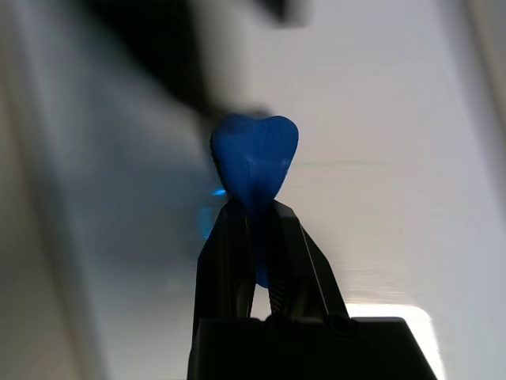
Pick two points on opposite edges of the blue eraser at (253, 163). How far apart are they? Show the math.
Actual size ≈ 3.4 cm
Edges: (211, 145), (284, 177)
Size in the image = √((284 - 211)² + (177 - 145)²) = 80 px
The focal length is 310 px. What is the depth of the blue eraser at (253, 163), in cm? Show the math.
Distance from the camera = focal length × actual size / size in the image = 310 × 3.4 / 80 = 13.2 cm
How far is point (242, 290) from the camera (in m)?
0.09
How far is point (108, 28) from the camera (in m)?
0.16
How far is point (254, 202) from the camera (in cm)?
13.0
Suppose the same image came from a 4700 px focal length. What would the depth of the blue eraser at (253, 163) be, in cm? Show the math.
Distance from the camera = focal length × actual size / size in the image = 4700 × 3.4 / 80 = 199.8 cm
